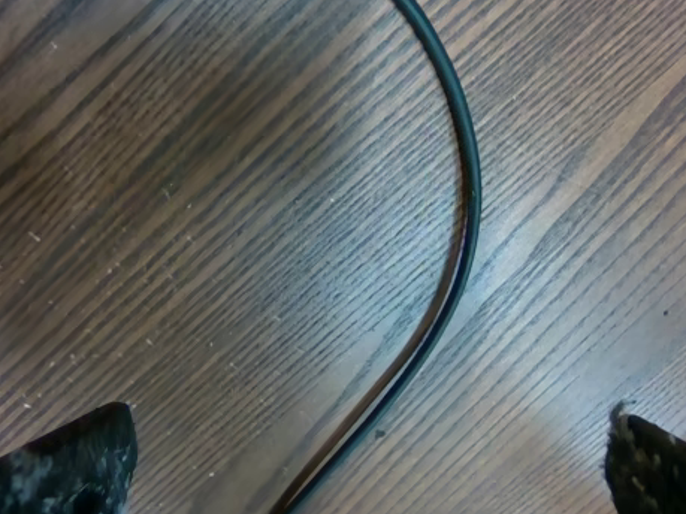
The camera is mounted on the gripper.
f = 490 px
I'd like to know which is nearer the camera: pixel x=646, y=472 or pixel x=189, y=244.

pixel x=646, y=472

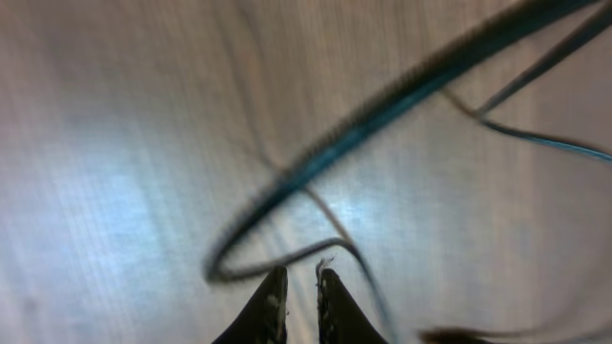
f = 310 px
I'd like to know which is nearer the camera: pixel x=294, y=39 or pixel x=556, y=287.

pixel x=294, y=39

